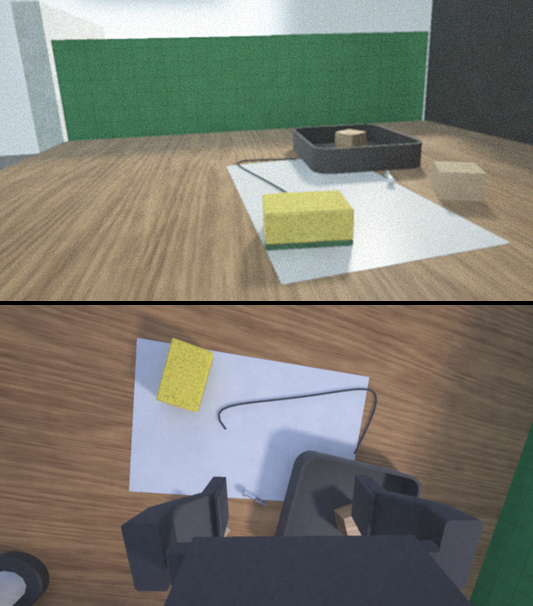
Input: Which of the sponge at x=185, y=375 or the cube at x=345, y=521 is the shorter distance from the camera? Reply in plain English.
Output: Looks like the sponge.
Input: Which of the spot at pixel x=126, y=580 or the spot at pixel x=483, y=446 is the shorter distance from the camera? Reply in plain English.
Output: Looks like the spot at pixel x=126, y=580.
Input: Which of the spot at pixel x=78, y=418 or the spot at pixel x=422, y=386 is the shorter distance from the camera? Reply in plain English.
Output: Looks like the spot at pixel x=78, y=418.
